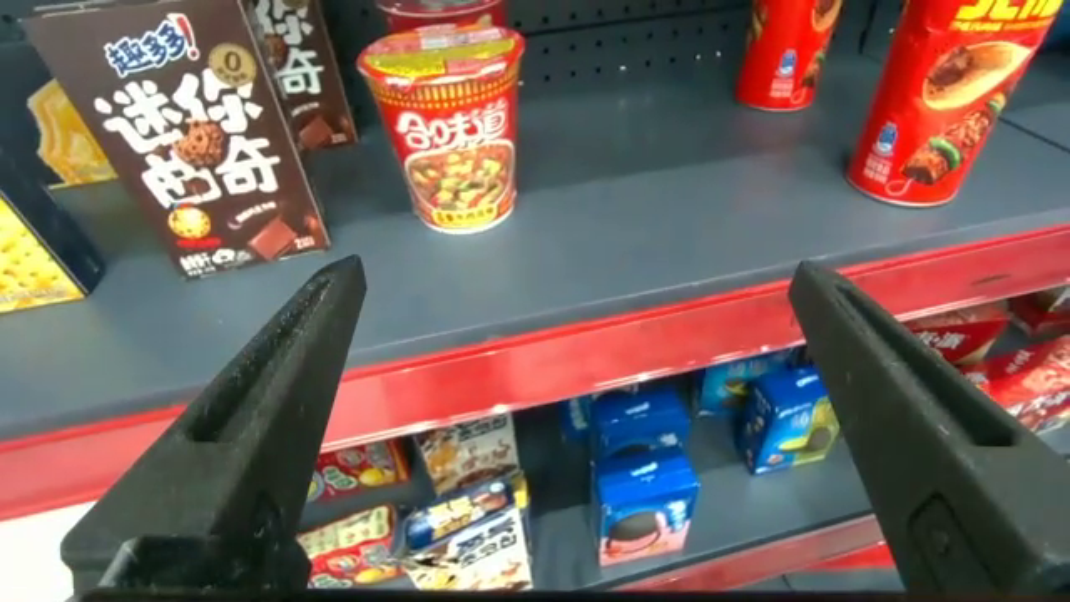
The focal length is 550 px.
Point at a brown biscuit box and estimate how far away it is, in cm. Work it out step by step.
Pixel: (176, 142)
Edge pixels: (107, 156), (278, 98)
Span in the image = √((278 − 107)² + (156 − 98)²) = 181 px
Physical span ≈ 8.8 cm
Depth = focal length × physical span ÷ span in the image = 550 × 8.8 ÷ 181 = 26.7 cm
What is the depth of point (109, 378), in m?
0.279
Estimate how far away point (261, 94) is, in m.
0.276
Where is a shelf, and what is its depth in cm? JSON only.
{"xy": [669, 249], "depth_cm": 33.8}
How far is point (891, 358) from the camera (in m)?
0.092
